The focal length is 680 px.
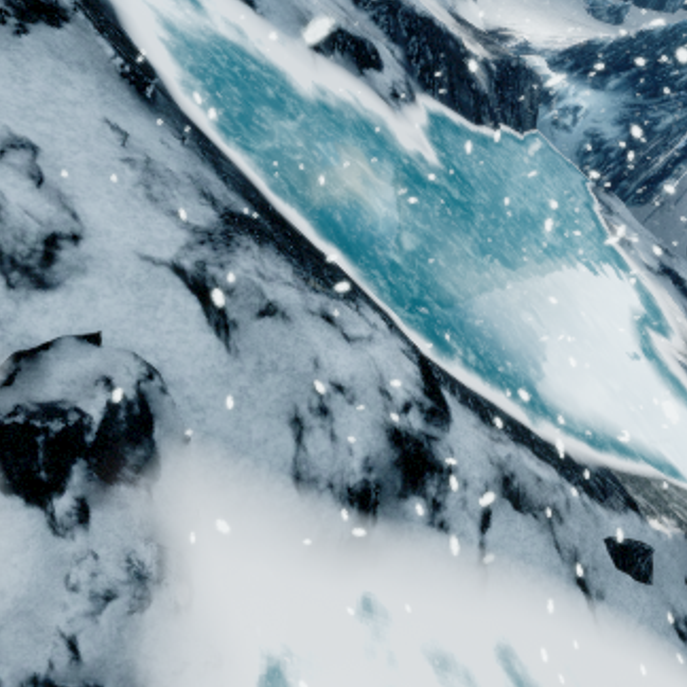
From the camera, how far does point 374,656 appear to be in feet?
14.9

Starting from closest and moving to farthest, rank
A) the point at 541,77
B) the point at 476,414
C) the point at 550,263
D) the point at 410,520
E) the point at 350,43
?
the point at 410,520
the point at 476,414
the point at 350,43
the point at 550,263
the point at 541,77

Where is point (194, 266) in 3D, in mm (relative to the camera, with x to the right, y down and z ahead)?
(-1071, -551, 4684)

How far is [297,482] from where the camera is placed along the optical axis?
4626 mm

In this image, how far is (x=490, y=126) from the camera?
58.1ft

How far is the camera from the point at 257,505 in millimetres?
4339

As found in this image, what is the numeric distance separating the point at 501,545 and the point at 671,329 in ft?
48.1

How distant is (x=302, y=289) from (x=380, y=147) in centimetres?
619

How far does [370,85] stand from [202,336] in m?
8.80

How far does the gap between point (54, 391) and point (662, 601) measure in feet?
22.2

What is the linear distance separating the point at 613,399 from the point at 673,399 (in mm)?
3426

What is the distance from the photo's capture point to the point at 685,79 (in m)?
27.0

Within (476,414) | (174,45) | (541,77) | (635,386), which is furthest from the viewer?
(541,77)

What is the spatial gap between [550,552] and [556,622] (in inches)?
23.6

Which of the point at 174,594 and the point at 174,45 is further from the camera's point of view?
the point at 174,45

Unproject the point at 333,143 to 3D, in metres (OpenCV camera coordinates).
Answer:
(-0.18, -2.90, 9.73)

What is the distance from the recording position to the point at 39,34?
190 inches

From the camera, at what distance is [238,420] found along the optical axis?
14.6 feet

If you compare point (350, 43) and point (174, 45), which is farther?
point (350, 43)

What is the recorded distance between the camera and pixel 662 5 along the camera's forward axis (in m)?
39.1

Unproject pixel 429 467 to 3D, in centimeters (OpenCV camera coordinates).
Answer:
(66, 100, 566)

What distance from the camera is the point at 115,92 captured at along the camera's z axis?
17.2 feet

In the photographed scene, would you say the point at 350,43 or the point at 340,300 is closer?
the point at 340,300
